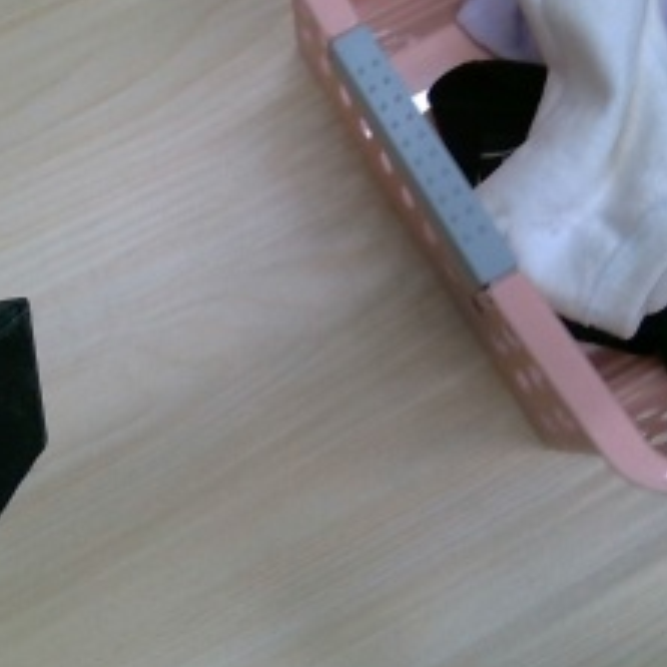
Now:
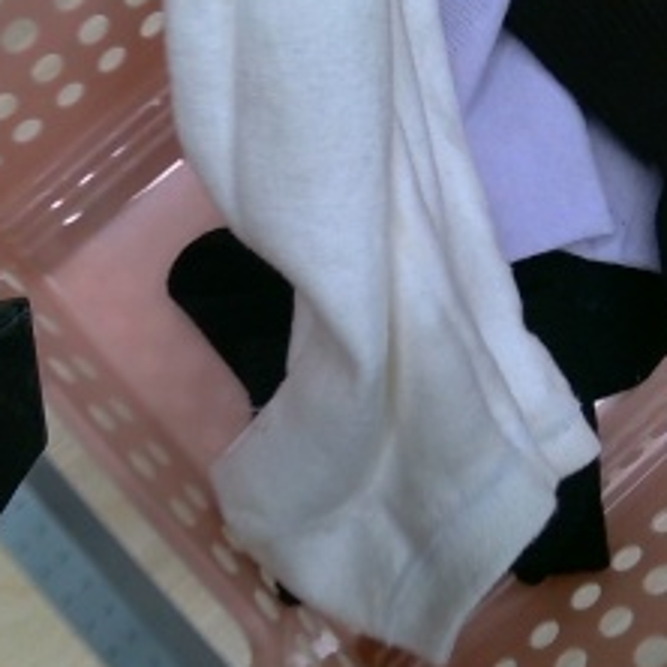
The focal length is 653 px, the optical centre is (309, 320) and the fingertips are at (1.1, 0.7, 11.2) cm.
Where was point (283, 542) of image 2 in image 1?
[520, 232]
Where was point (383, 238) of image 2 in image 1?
[639, 20]
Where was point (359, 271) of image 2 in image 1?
[626, 26]
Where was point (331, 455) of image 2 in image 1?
[576, 160]
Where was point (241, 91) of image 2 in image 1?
out of view
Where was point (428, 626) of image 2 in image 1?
[631, 285]
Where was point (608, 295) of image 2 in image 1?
out of view
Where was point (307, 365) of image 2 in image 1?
[562, 102]
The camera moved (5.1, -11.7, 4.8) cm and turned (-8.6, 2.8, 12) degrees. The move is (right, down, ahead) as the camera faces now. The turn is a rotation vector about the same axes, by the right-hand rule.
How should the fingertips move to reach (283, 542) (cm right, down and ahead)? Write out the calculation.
Same point in image 1: (520, 232)
Lens distortion: small
With the camera's turn undone = (520, 232) rotated by (8.6, -2.8, -12) degrees = (459, 92)
Shift in y = 92 - 542 = -450 px
Pixels from centre = 92 - 320 = -228 px
Depth = (focal length * move down - pixels from centre * move ahead) / shift = (653 * (-11.7) - (-228) * 4.8) / (-450) = (-7640.1 - (-1094.4)) / (-450) = -6545.7 / (-450) = 14.5 cm
Right of the camera = (x - centre x) * depth / focal length = (283 - 309) * 14.5 / 653 = -0.6 cm
Down from the camera = (y - centre y) * depth / focal length = (542 - 320) * 14.5 / 653 = 4.9 cm
Offset = (right, down, depth) - fingertips = (-0.6, 4.9, 14.5) - (1.1, 0.7, 11.2) = (-1.7, 4.2, 3.3) cm
Between the fingers? no
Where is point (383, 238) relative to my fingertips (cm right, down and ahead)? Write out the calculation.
Same point in image 1: (639, 20)
Lens distortion: small
With the camera's turn undone = (639, 20) rotated by (8.6, -2.8, -12) degrees = (544, -165)
Shift in y = -165 - 238 = -403 px
Pixels from centre = -165 - 320 = -485 px
Depth = (focal length * move down - pixels from centre * move ahead) / shift = (653 * (-11.7) - (-485) * 4.8) / (-403) = (-7640.1 - (-2328)) / (-403) = -5312.1 / (-403) = 13.2 cm
Right of the camera = (x - centre x) * depth / focal length = (383 - 309) * 13.2 / 653 = 1.5 cm
Down from the camera = (y - centre y) * depth / focal length = (238 - 320) * 13.2 / 653 = -1.7 cm
Offset = (right, down, depth) - fingertips = (1.5, -1.7, 13.2) - (1.1, 0.7, 11.2) = (0.4, -2.4, 2.0) cm
Between the fingers? no
